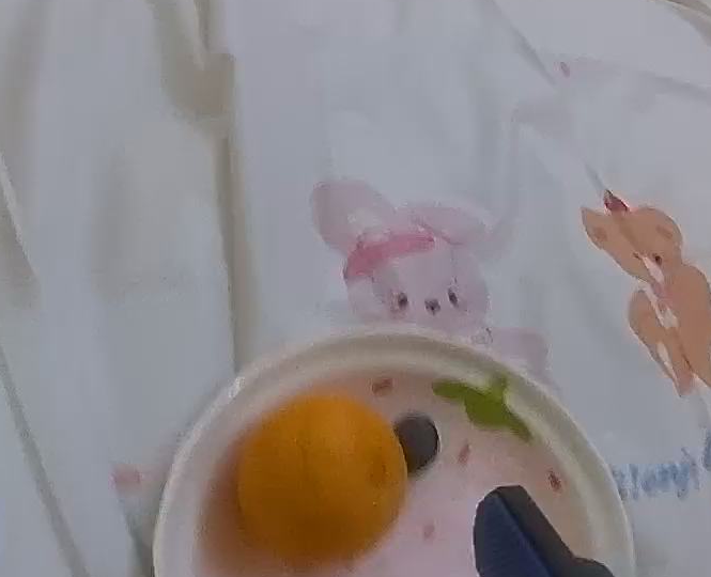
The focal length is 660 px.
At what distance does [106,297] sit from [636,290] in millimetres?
290

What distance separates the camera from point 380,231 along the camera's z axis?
336 millimetres

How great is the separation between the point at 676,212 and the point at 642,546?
24.5 cm

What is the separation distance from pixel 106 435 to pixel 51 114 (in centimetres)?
17.1

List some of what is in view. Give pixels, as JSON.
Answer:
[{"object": "dark grape", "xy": [418, 439]}]

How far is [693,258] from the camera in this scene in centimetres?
40.2

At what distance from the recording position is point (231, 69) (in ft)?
1.055

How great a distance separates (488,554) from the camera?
0.354 ft

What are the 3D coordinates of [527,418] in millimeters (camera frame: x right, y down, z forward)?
(79, 57, 288)

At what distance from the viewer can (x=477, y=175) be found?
1.246 feet

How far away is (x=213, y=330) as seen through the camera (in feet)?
0.885

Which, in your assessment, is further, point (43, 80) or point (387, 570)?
point (43, 80)

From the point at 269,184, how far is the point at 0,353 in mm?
153

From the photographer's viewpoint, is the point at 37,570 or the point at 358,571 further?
the point at 358,571

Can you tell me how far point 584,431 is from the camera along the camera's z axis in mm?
284

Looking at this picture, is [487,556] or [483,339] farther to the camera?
[483,339]

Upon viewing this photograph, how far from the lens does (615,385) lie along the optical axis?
32.1 cm

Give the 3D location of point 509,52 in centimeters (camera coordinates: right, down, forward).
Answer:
(12.0, -17.4, 46.4)
